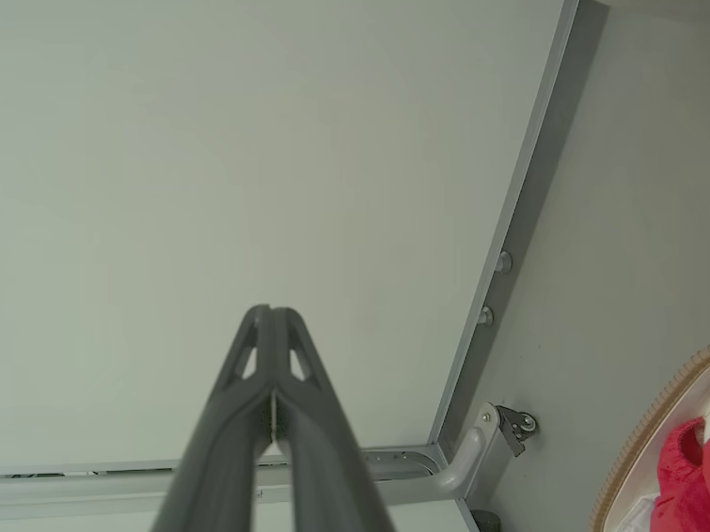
### is the camera less than 51 cm away from the point at [449, 367]
no

### Along the viewing direction, how far away is the point at [57, 270] (cm)? Round it. Just the number.
58

### Which one is more in the foreground, the point at [464, 273] or the point at [148, 117]?
point at [148, 117]

### Please report the distance between the lens and the point at [542, 163]. Measure in cm. Round it. Just the number.
79

### How far from the point at [464, 273] is the point at [172, 23] (cm)? Round it. Just the number.
56

### Which has the larger depth value, the point at [172, 23] or the point at [536, 288]?
point at [536, 288]

### Determine the distance from the point at [57, 270] to the point at [148, 117]. Measure in cm. Round it. Just the number.
25

